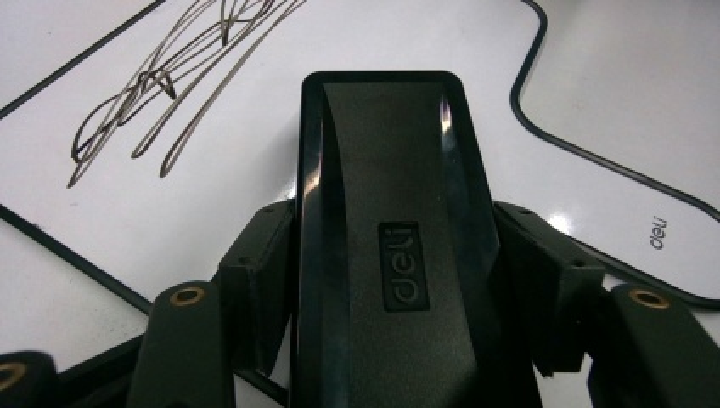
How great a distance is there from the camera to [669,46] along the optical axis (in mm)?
175

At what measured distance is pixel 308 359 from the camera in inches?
2.56

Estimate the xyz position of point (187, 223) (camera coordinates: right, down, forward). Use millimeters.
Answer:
(-55, 6, 117)

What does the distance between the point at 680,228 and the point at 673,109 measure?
0.201ft

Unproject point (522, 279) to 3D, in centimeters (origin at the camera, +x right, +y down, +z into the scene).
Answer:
(3.2, 1.5, 7.2)

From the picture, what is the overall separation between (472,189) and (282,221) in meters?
0.043

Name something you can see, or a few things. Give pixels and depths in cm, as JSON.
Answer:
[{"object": "black plastic block eraser", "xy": [394, 247], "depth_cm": 7.6}]

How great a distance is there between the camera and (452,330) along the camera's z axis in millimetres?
68

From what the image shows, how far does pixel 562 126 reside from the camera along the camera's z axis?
0.481ft

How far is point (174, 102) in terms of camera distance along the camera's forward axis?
0.463 feet

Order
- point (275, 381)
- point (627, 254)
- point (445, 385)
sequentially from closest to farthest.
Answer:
point (445, 385) → point (275, 381) → point (627, 254)

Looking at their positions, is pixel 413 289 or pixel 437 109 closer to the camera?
pixel 413 289

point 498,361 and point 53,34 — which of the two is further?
point 53,34

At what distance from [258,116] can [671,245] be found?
0.495ft

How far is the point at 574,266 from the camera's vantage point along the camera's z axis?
6.2cm

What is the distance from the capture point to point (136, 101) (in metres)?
0.141

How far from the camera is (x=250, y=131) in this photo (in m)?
0.136

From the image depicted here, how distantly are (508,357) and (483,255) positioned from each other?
0.064ft
